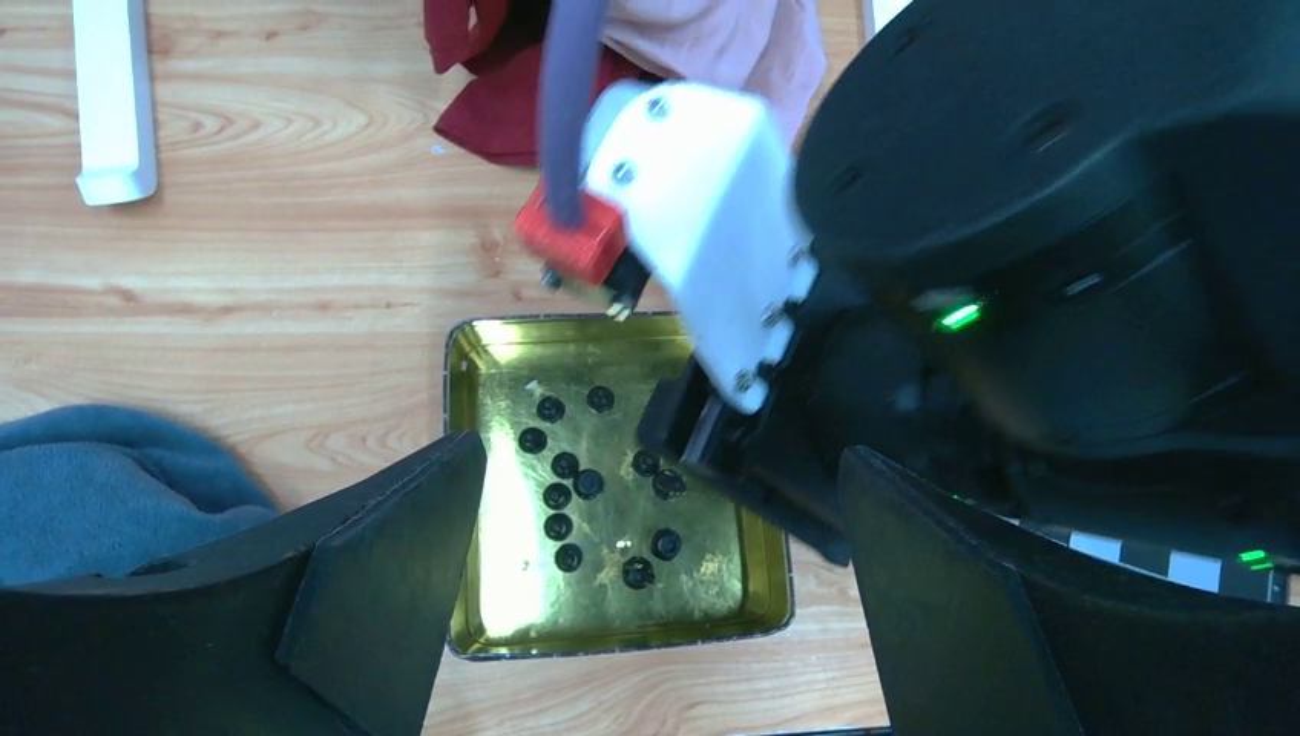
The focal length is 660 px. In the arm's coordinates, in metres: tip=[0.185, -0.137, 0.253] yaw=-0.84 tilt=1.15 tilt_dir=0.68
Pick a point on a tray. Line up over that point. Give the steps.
Tray: at (534, 609)
Spot straight below the gripper: (614, 518)
Error right in the image: about -0.042 m
Error up in the image: about -0.050 m
Image right, in the arm's axes = (cos(yaw), sin(yaw)) = (cos(-0.84), sin(-0.84)) = (0.667, -0.745)
Image up, in the arm's axes = (-sin(yaw), cos(yaw)) = (0.745, 0.667)
Move = error right * image right + error up * image up = -0.042 * (0.667, -0.745) + (-0.050) * (0.745, 0.667) = (-0.065, -0.002) m
Goal = tip + move = (0.185, -0.137) + (-0.065, -0.002) = (0.120, -0.139) m
Distance to move = sqrt((-0.065)^2 + (-0.002)^2) = 0.065 m
Lined up before moving (within 0.02 m)? 0.065 >= 0.02, so no
